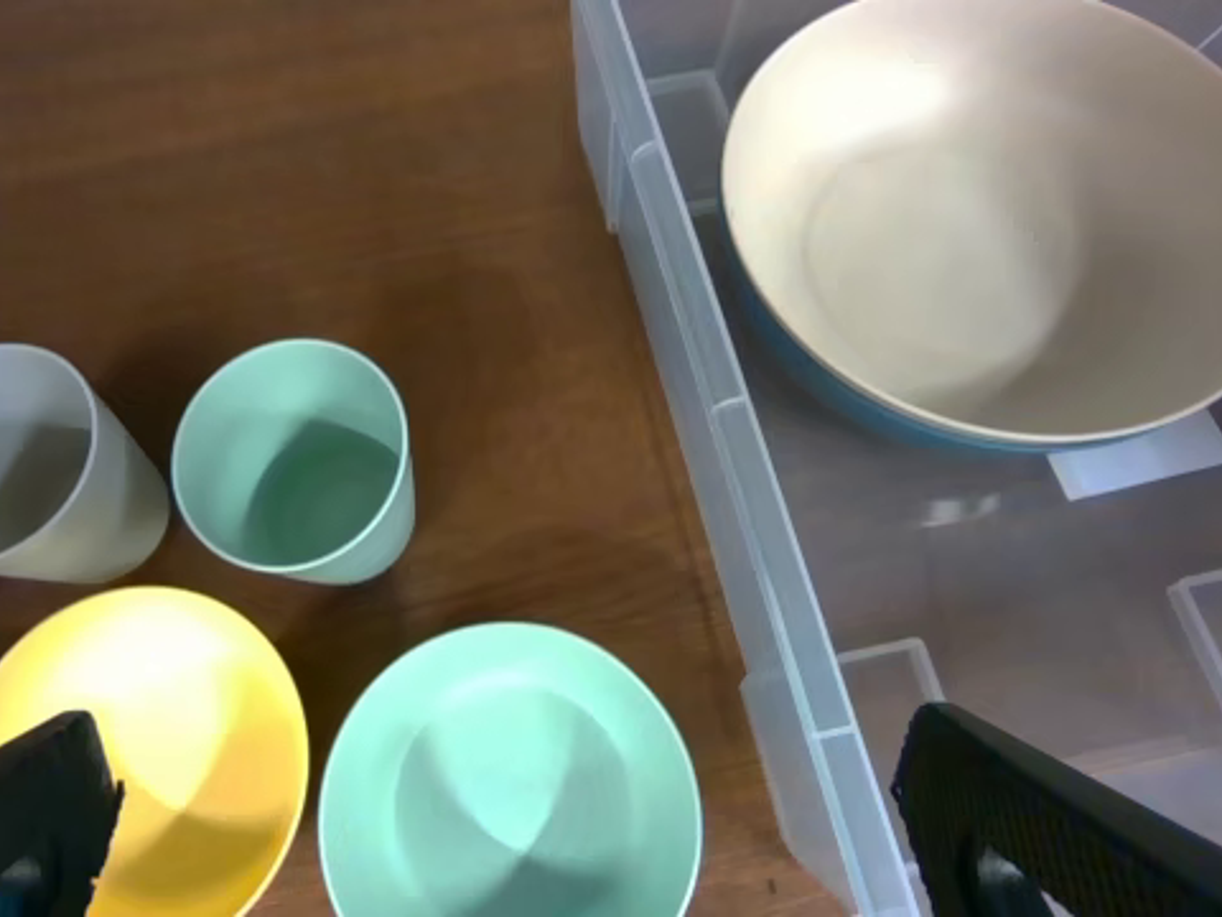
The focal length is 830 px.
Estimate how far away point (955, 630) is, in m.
0.316
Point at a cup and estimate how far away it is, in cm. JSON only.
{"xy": [294, 485], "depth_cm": 33.9}
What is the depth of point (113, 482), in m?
0.282
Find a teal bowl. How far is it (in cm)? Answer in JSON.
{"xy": [507, 798], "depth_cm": 30.2}
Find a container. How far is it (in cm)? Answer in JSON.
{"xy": [887, 543], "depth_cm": 32.8}
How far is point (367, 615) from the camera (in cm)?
32.8
